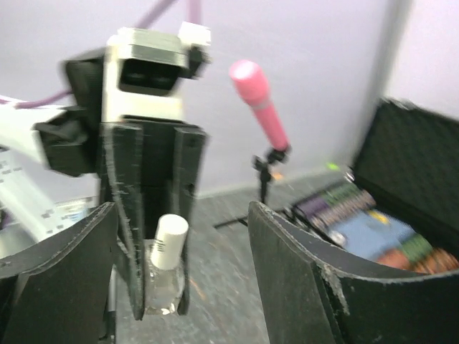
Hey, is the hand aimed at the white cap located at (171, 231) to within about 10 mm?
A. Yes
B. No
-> B.
